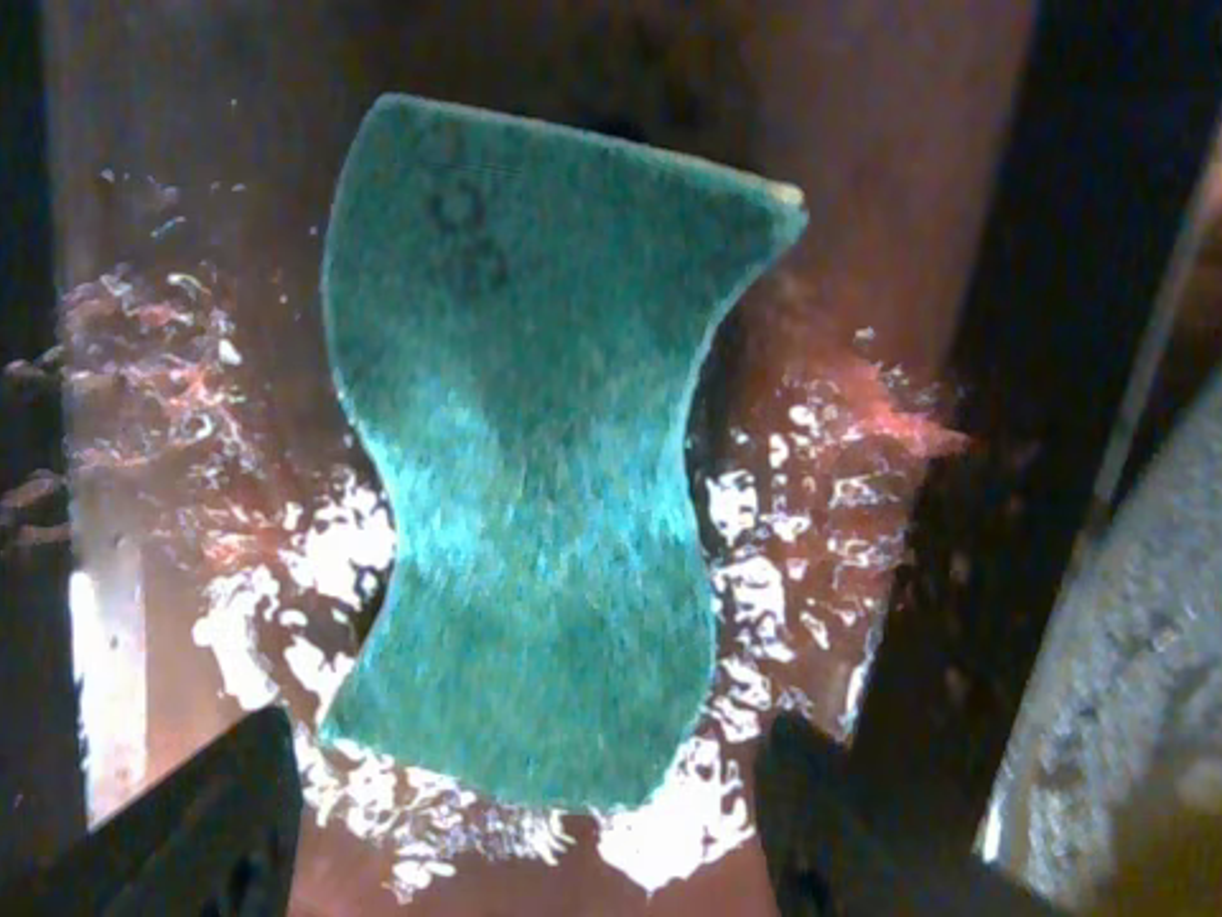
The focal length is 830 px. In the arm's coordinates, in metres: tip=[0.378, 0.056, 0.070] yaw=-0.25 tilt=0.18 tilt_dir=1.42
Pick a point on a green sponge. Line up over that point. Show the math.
Green sponge: at (535, 459)
Spot straight below the gripper: (527, 555)
Offset right in the picture ≈ 0.001 m
Offset up in the picture ≈ 0.019 m
Picture right, in the arm's axes = (cos(yaw), sin(yaw)) = (cos(-0.25), sin(-0.25)) = (0.969, -0.247)
Picture up, in the arm's axes = (-sin(yaw), cos(yaw)) = (0.247, 0.969)
Move = offset right × picture right + offset up × picture up = 0.001 × (0.969, -0.247) + 0.019 × (0.247, 0.969) = (0.006, 0.018) m
Target = tip + move = (0.378, 0.056) + (0.006, 0.018) = (0.384, 0.074) m
Length of the move = √(0.006² + 0.018²) = 0.019 m
Lined up to begin with (within 0.02 m)? 0.019 < 0.02, so yes
